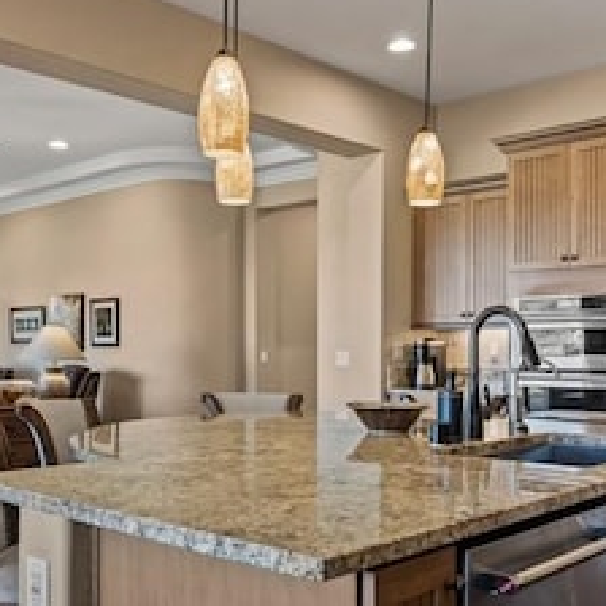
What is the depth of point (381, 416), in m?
2.713
